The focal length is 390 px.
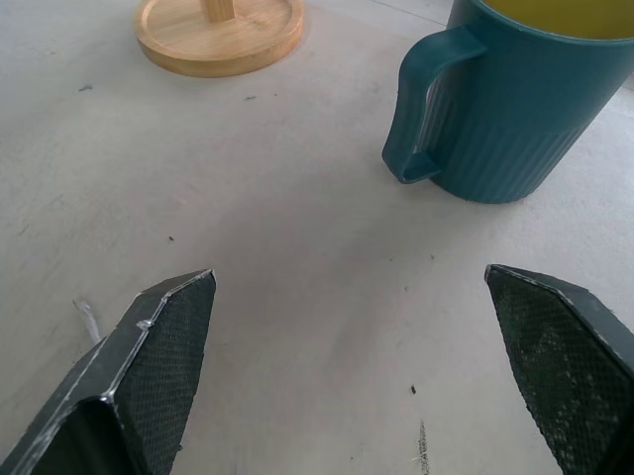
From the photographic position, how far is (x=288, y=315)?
174 mm

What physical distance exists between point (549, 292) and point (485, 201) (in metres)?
0.139

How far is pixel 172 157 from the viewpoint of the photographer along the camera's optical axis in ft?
0.735

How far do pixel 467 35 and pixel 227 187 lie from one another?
13.3cm

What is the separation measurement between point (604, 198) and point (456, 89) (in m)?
0.110

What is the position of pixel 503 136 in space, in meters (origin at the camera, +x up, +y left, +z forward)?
(0.043, -0.082, 0.165)

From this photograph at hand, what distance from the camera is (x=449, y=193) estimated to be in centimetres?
21.0

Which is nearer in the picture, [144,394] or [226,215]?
[144,394]

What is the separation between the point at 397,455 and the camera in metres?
0.144

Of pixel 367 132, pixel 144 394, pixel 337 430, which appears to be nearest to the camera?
pixel 144 394

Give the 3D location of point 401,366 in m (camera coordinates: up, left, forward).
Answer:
(-0.054, -0.037, 0.162)

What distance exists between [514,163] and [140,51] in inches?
10.10

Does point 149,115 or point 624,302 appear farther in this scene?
point 149,115

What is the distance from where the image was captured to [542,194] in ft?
0.682

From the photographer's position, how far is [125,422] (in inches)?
2.29

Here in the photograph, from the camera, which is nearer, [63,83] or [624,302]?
[624,302]

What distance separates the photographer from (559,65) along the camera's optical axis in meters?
0.135

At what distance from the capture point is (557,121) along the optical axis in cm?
15.5

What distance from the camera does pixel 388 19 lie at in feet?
0.982

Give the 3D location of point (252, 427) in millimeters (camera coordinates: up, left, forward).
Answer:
(-73, 23, 150)

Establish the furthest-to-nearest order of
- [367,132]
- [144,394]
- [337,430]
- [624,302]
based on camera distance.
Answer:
[367,132] > [624,302] > [337,430] > [144,394]

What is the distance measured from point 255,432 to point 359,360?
50 mm

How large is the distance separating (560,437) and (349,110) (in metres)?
0.211
